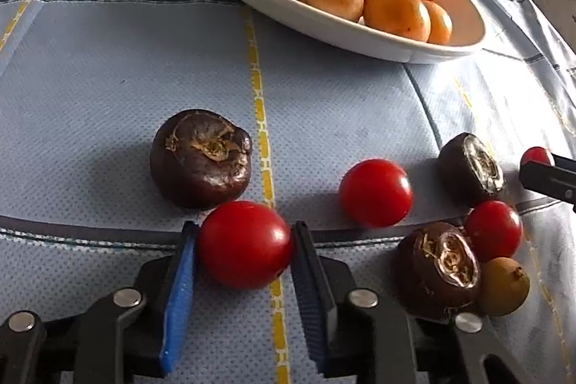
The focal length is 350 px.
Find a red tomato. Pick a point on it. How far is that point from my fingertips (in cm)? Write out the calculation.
Where the fingertips would meet: at (243, 238), depth ≈ 13.1 cm
Red tomato: at (245, 244), depth ≈ 10.5 cm
Forward = object depth - fingertip depth = 10.5 - 13.1 = -2.6 cm
Right of the fingertips ≈ 0.1 cm
Down from the fingertips ≈ -0.5 cm
Straight-line distance = sqrt(forward^2 + right^2 + down^2) = sqrt((-2.6)^2 + 0.1^2 + (-0.5)^2) = 2.6 cm
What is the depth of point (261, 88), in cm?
18.4
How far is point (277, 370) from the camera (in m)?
0.104
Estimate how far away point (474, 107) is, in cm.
21.6
